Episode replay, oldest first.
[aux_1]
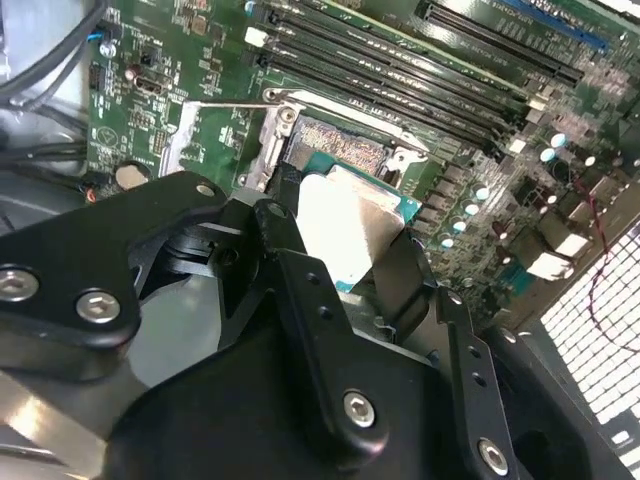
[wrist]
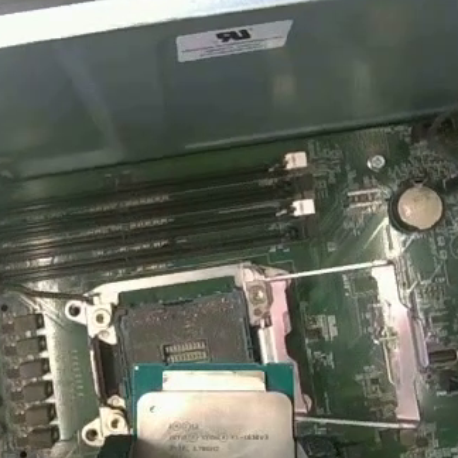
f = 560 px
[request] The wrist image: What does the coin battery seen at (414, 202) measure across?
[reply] about 24mm
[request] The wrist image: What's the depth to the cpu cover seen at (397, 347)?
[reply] about 250mm
